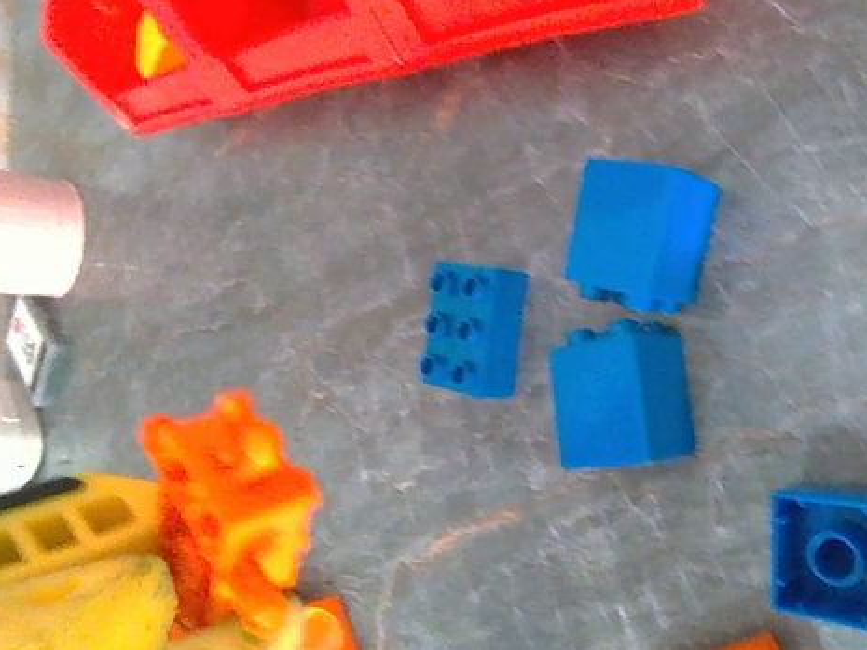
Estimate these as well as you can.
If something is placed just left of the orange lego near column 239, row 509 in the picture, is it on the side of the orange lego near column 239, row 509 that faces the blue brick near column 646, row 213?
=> No
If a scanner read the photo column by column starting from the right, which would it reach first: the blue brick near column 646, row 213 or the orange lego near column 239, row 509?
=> The blue brick
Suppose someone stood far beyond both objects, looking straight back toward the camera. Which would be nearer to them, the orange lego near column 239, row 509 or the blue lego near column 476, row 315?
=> The blue lego
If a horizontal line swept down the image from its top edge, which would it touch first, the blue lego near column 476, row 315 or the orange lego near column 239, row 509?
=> The blue lego
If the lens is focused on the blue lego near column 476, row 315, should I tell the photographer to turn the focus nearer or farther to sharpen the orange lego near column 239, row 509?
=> Nearer
